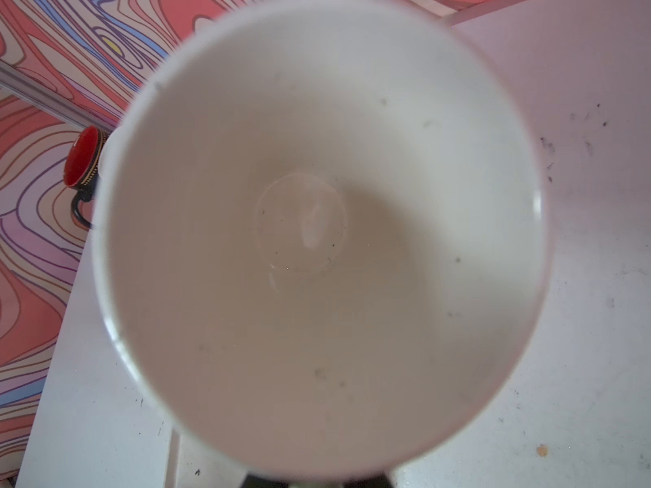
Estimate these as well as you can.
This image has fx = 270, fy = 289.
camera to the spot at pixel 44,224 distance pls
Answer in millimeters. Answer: The spot at pixel 44,224 sits about 567 mm away.
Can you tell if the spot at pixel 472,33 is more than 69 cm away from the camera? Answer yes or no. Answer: No.
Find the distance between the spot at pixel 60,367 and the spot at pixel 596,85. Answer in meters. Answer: 0.875 m or so.
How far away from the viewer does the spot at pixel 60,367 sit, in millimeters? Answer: It's about 510 mm away.
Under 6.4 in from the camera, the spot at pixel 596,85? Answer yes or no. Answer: No.
